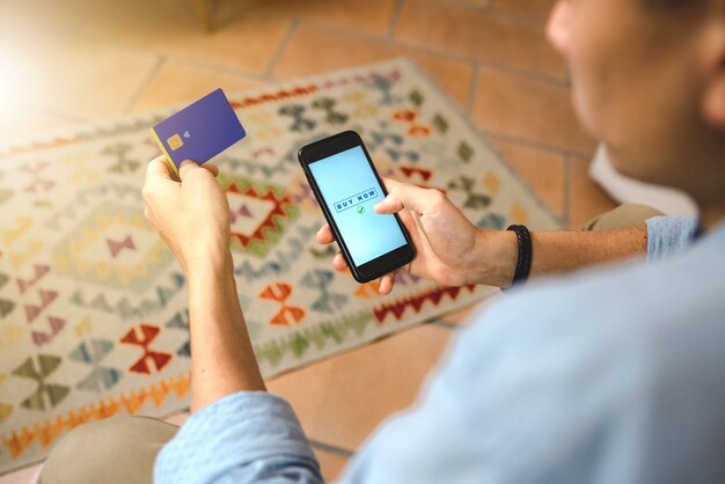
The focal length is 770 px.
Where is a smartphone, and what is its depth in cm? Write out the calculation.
Location: (356, 205)
Opposite edges: (323, 139), (387, 272)
Apparent span = √((387 − 323)² + (272 − 139)²) = 148 px
True span ≈ 14.5 cm
Depth = focal length × true span ÷ apparent span = 770 × 14.5 ÷ 148 = 75.4 cm
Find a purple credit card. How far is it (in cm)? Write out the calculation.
Location: (199, 130)
Opposite edges: (161, 148), (235, 114)
Apparent span = √((235 − 161)² + (148 − 114)²) = 81 px
True span ≈ 7.2 cm
Depth = focal length × true span ÷ apparent span = 770 × 7.2 ÷ 81 = 68.4 cm
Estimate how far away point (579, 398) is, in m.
0.373
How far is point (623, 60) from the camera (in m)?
0.428
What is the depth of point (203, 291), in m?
0.606
